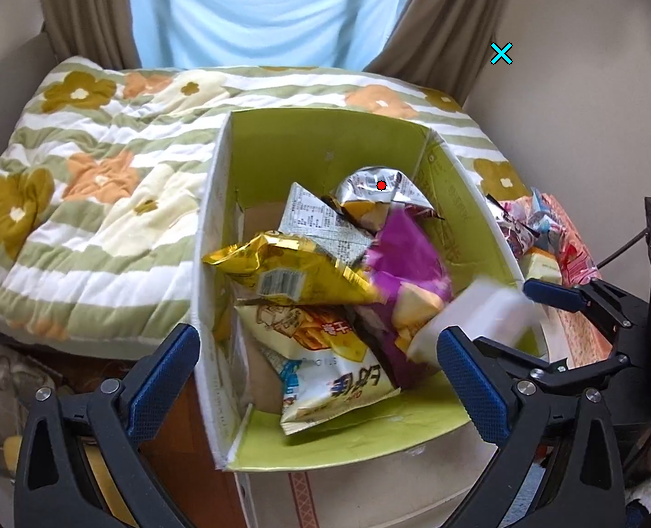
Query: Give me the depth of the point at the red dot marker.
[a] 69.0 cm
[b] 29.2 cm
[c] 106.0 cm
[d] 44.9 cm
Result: [b] 29.2 cm
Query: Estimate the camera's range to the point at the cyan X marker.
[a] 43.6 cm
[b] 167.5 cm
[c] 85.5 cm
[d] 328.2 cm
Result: [c] 85.5 cm
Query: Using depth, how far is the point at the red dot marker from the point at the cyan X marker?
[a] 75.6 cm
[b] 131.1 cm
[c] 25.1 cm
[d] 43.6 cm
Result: [b] 131.1 cm
